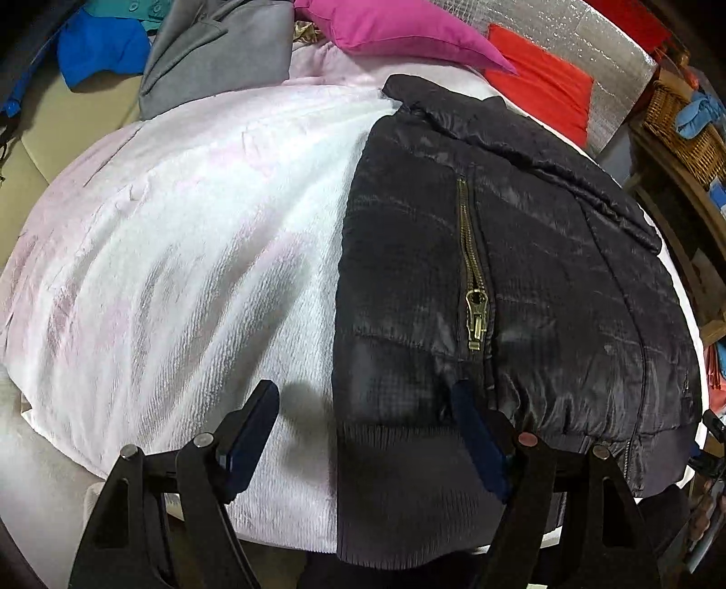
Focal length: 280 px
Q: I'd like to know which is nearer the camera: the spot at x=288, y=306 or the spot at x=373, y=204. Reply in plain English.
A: Of the spot at x=288, y=306 and the spot at x=373, y=204, the one in front from the camera's view is the spot at x=288, y=306.
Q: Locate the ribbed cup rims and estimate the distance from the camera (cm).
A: I can't spot any ribbed cup rims.
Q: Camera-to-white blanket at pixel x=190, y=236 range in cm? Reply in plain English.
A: Measured from the camera, the white blanket at pixel x=190, y=236 is 14.2 centimetres away.
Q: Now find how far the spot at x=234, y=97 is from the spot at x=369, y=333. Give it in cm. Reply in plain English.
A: The estimated distance from the spot at x=234, y=97 to the spot at x=369, y=333 is 41.1 centimetres.
